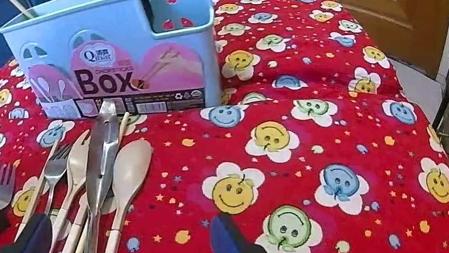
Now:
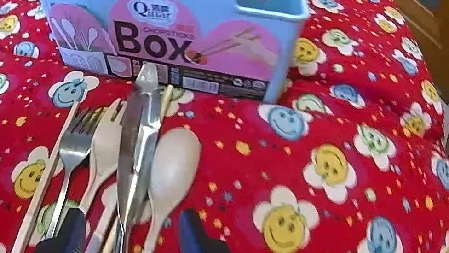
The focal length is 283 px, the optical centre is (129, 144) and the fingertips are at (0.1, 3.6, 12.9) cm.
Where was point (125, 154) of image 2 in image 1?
[92, 166]
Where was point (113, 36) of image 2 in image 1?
[76, 83]
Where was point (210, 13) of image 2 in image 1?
[136, 45]
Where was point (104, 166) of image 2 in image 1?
[78, 178]
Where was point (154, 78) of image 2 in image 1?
[113, 109]
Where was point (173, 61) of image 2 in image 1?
[124, 92]
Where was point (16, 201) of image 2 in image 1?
[15, 219]
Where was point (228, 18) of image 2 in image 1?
[151, 45]
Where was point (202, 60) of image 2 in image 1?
[145, 85]
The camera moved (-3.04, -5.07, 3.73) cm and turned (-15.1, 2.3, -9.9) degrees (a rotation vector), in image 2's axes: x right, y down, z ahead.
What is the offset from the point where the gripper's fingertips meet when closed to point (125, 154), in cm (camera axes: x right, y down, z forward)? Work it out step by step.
Same point in image 1: (92, 166)
Lens distortion: small
Without the rotation = (92, 166) rotated by (15.1, -2.3, 9.9) degrees = (83, 83)
Parallax in y = 83 - 154 = -71 px
Pixels from centre = 83 - 144 = -61 px
Depth = (focal length · move down - pixels from centre · move ahead) / parallax = (283 · (-5.07) - (-61) · 3.73) / (-71) = (-1434.81 - (-227.53)) / (-71) = -1207.28 / (-71) = 17.0 cm
Right of the camera = (x - centre x) · depth / focal length = (125 - 129) · 17.0 / 283 = -0.2 cm
Down from the camera = (y - centre y) · depth / focal length = (154 - 144) · 17.0 / 283 = 0.6 cm
Offset = (right, down, depth) - fingertips = (-0.2, 0.6, 17.0) - (0.1, 3.6, 12.9) = (-0.3, -3.0, 4.1) cm
Between the fingers? no
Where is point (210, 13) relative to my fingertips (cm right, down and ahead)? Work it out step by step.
Same point in image 1: (136, 45)
Lens distortion: too large to triangulate
Depth ≈ 14.3 cm
Right of the camera ≈ 4.5 cm
Down from the camera ≈ -7.4 cm
Offset = (right, down, depth) - fingertips = (4.5, -7.4, 14.3) - (0.1, 3.6, 12.9) = (4.4, -11.0, 1.4) cm
Between the fingers? no
